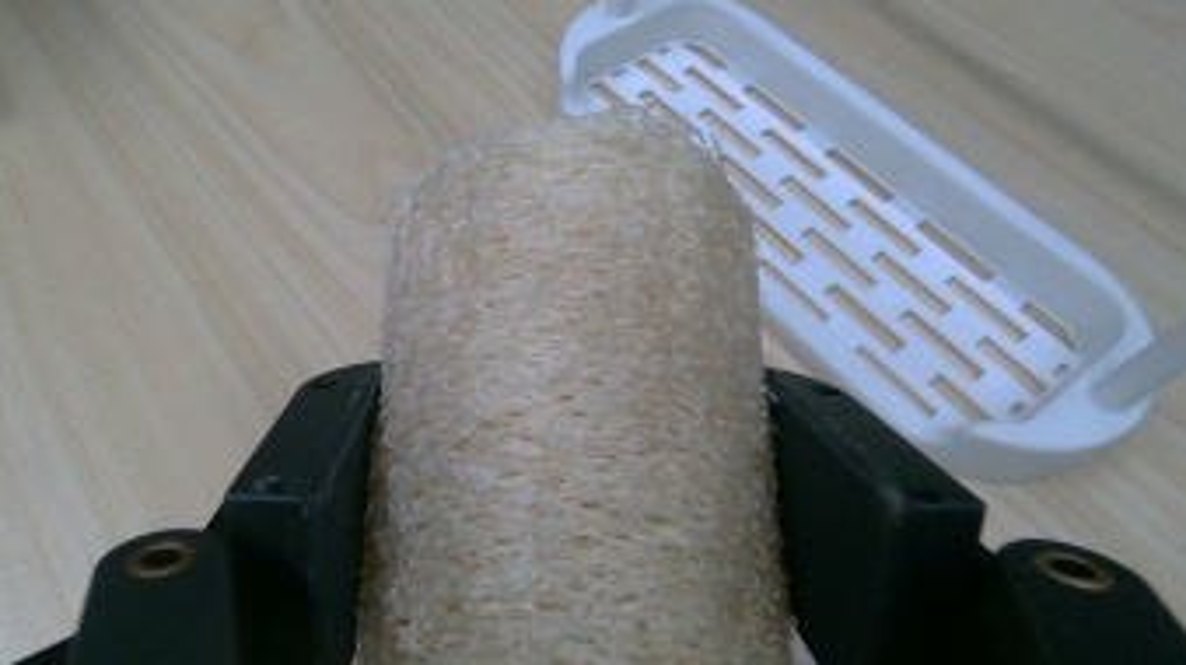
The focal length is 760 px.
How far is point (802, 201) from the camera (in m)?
0.203
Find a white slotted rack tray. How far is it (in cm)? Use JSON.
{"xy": [939, 302], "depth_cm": 18.7}
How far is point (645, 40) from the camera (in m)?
0.226
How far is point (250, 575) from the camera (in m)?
0.066
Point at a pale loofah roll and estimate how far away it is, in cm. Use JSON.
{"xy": [575, 610], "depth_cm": 5.7}
